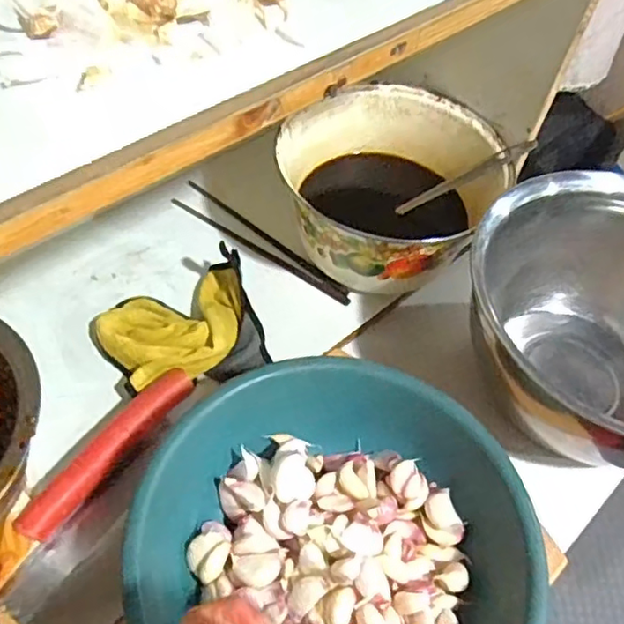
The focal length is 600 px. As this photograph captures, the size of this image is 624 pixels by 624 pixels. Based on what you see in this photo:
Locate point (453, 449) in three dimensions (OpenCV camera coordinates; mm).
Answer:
(113, 110, 482)

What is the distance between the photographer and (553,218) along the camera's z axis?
0.561m

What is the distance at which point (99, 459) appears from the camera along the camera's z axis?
49.6cm

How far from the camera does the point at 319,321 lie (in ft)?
2.083

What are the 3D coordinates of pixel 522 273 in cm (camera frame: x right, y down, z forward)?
(21.2, -3.9, 60.9)

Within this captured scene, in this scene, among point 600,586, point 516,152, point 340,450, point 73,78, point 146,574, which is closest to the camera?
point 73,78

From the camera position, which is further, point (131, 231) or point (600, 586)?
point (600, 586)

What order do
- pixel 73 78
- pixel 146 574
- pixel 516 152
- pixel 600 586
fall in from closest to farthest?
pixel 73 78
pixel 146 574
pixel 516 152
pixel 600 586

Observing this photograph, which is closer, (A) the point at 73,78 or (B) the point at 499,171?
(A) the point at 73,78

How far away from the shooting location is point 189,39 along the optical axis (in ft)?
1.017

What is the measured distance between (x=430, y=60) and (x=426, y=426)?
1.333ft

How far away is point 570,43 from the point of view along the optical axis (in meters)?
0.542

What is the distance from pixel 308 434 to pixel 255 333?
114 mm

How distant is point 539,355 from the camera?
64.9 cm

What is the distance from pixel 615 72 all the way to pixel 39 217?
1.573 meters

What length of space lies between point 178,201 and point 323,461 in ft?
1.201

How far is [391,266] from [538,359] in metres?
0.200

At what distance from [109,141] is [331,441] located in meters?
0.345

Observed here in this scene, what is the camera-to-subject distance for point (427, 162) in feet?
2.255

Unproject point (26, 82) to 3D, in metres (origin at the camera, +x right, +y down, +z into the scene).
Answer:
(-0.133, -0.107, 0.281)

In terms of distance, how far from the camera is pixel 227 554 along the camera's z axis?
0.452 metres

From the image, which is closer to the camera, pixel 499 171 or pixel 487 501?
pixel 487 501

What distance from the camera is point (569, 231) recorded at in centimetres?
57.6
